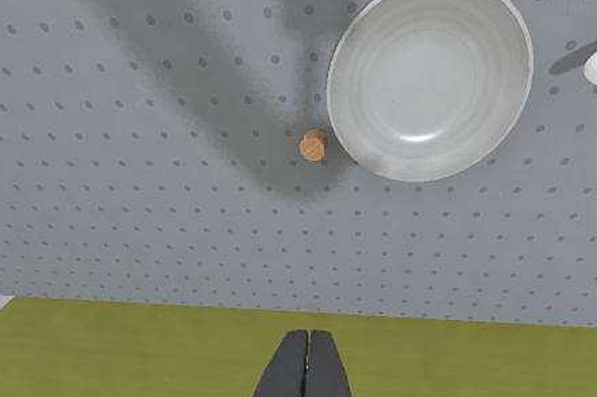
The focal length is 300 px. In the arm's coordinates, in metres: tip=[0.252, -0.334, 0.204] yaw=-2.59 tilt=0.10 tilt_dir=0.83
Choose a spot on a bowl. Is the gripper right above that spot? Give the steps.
Bowl: at (430, 77)
Going straight down, the gripper lands at: (351, 109)
Offset right in the picture ≈ 0.070 m
Offset up in the picture ≈ 0.028 m
Picture right, in the arm's axes = (cos(yaw), sin(yaw)) = (cos(-2.59), sin(-2.59)) = (-0.852, -0.524)
Picture up, in the arm's axes = (-sin(yaw), cos(yaw)) = (0.524, -0.852)
Move = offset right × picture right + offset up × picture up = 0.070 × (-0.852, -0.524) + 0.028 × (0.524, -0.852) = (-0.045, -0.061) m
Goal = tip + move = (0.252, -0.334) + (-0.045, -0.061) = (0.207, -0.395) m
Length of the move = √((-0.045)² + (-0.061)²) = 0.076 m
Lined up (within 0.02 m)? 0.076 ≥ 0.02, so no
